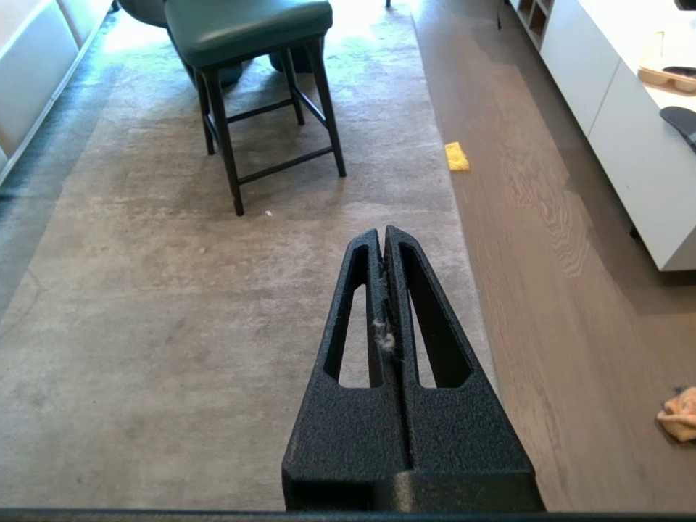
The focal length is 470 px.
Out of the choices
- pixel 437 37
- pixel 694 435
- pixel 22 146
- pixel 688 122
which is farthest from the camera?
pixel 437 37

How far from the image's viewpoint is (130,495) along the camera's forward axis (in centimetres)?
106.1

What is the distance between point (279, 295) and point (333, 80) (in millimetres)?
1157

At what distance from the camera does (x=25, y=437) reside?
3.782ft

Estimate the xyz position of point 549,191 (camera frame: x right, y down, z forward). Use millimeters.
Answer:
(693, -240, 1632)

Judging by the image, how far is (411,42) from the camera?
2300 millimetres

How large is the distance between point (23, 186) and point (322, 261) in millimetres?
1222

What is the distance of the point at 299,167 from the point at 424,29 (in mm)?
1202

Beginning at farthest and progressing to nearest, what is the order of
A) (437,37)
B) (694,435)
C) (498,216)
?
(437,37)
(498,216)
(694,435)

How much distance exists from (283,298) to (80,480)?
0.67 m

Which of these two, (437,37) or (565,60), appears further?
(437,37)

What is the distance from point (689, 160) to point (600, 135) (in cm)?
44.8

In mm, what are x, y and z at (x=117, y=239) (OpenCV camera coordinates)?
(-773, -70, 1561)

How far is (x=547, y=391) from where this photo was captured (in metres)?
1.18

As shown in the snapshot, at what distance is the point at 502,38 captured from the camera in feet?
7.62

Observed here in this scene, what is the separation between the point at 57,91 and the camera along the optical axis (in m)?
1.92

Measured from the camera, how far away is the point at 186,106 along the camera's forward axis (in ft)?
6.73

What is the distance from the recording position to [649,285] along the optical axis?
136.7 cm

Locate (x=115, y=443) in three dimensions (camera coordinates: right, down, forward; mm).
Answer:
(-574, 451, 1136)

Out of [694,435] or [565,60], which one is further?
[565,60]

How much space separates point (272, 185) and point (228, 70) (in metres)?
0.69

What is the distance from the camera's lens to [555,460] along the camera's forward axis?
1.07 metres

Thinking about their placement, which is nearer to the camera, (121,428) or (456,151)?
(121,428)
